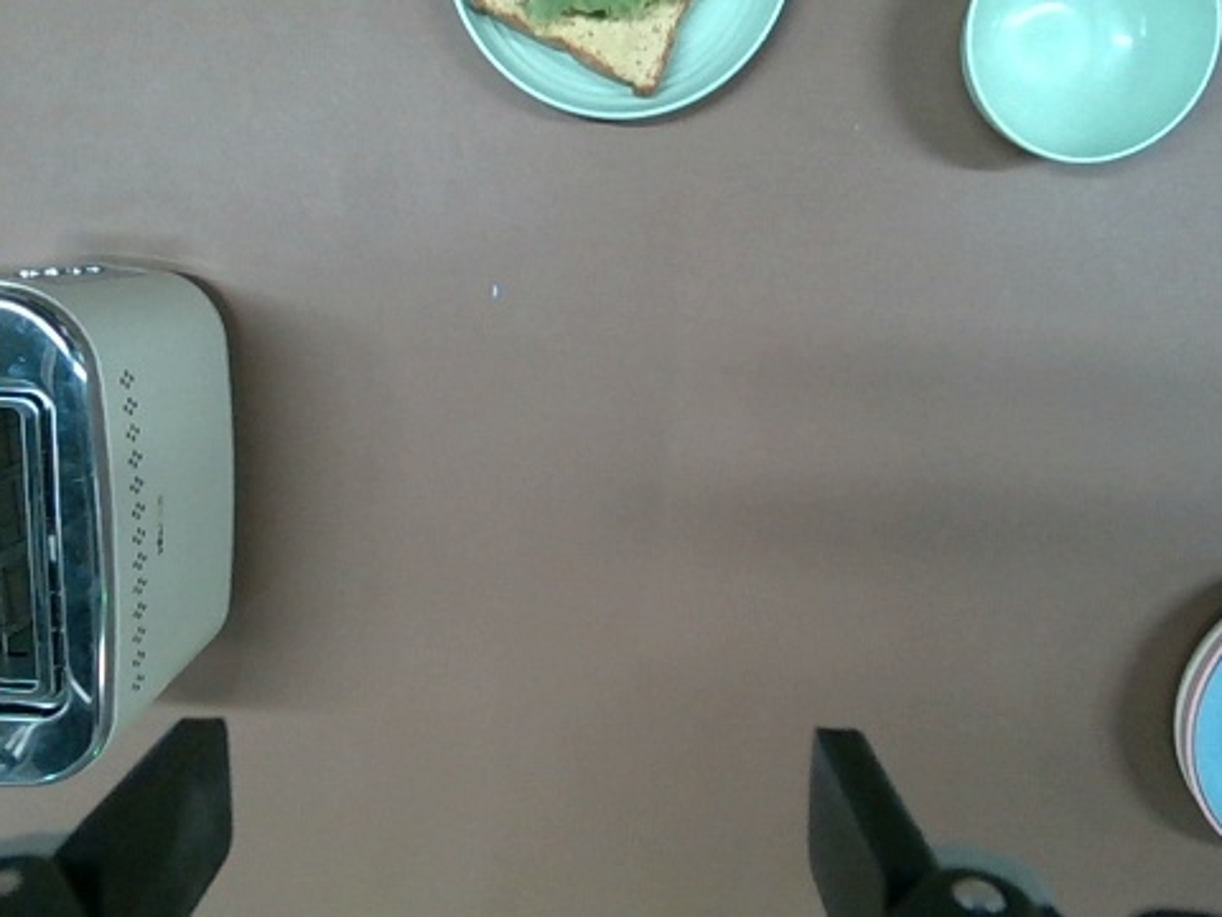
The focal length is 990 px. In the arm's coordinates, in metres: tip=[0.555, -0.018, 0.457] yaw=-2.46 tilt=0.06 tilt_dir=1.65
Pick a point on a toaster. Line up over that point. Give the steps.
Toaster: pixel (57, 396)
Going straight down, the gripper lands at: (592, 408)
Offset right in the picture: about -0.237 m
Offset up in the picture: about 0.034 m
Picture right, in the arm's axes = (cos(yaw), sin(yaw)) = (cos(-2.46), sin(-2.46)) = (-0.777, -0.630)
Picture up, in the arm's axes = (-sin(yaw), cos(yaw)) = (0.630, -0.777)
Move = offset right * picture right + offset up * picture up = -0.237 * (-0.777, -0.630) + 0.034 * (0.630, -0.777) = (0.206, 0.123) m
Target = tip + move = (0.555, -0.018) + (0.206, 0.123) = (0.761, 0.105) m
Length of the move = sqrt(0.206^2 + 0.123^2) = 0.240 m
Already lined up (within 0.02 m)? 0.240 >= 0.02, so no
